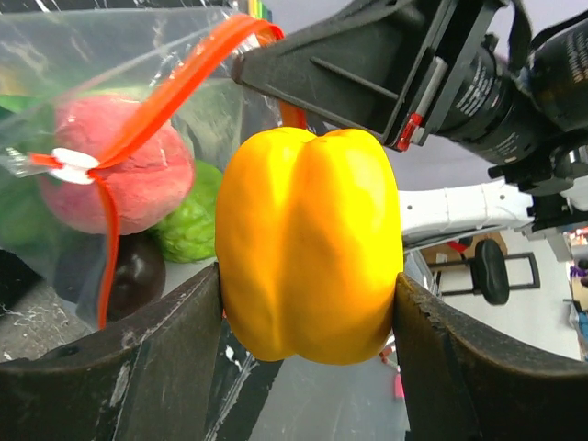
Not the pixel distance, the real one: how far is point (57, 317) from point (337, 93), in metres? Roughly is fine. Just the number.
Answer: 0.30
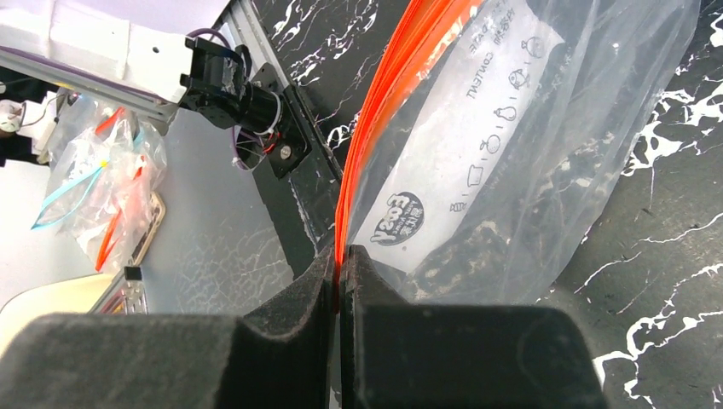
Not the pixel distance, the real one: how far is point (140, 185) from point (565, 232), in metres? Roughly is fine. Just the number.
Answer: 0.73
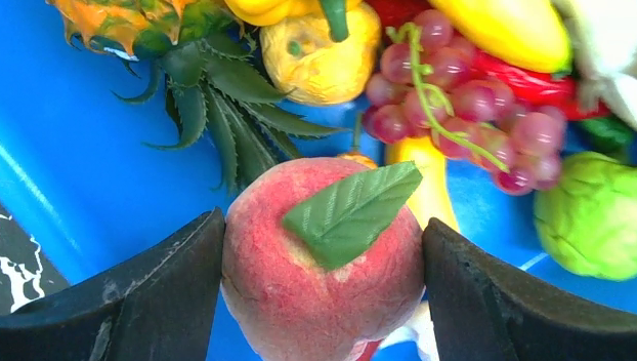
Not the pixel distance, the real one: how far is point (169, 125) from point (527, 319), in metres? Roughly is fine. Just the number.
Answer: 0.20
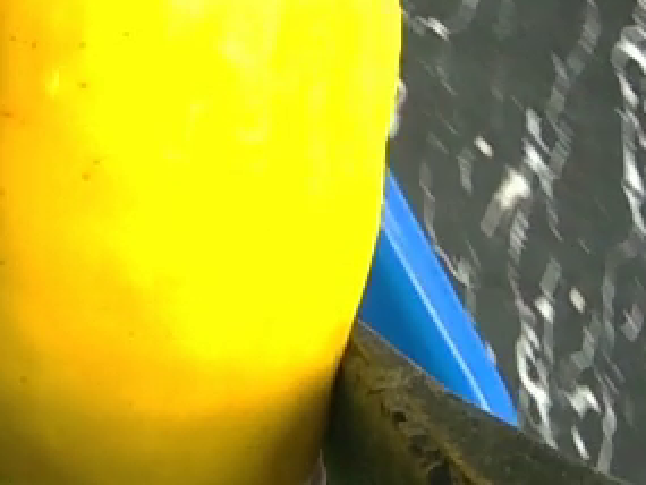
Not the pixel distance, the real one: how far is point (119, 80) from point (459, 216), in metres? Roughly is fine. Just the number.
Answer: 0.37
